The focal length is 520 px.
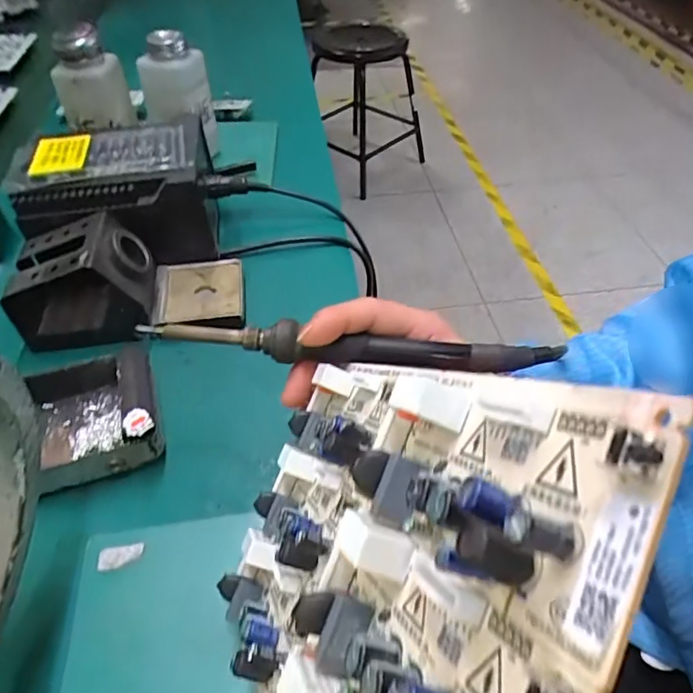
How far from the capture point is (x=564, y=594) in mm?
91

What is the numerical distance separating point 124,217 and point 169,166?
2.08 inches

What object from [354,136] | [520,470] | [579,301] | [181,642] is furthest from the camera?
[354,136]

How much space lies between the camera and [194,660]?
0.26m

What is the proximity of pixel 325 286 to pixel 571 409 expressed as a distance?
408mm

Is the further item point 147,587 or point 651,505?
point 147,587

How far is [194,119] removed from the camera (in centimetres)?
44.1

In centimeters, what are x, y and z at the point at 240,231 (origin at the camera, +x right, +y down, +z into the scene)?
(-10.3, -11.2, 50.9)

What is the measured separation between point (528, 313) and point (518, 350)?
4.176 feet

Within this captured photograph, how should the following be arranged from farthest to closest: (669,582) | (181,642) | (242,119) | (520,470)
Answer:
(242,119)
(669,582)
(181,642)
(520,470)

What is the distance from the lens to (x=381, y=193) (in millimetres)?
1875

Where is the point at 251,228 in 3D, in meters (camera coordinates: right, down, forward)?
(-0.093, -0.115, 0.508)

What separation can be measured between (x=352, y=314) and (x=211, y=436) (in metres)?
0.14

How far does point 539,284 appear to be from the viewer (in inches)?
60.53

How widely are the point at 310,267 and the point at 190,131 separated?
152mm

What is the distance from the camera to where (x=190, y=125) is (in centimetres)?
43.7

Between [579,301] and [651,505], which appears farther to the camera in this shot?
[579,301]

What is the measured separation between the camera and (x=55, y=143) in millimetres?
412

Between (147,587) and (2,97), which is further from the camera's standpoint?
(2,97)

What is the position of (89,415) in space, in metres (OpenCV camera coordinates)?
(-0.174, 0.047, 0.354)

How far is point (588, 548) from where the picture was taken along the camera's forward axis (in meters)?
0.09

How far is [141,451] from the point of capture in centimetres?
31.7
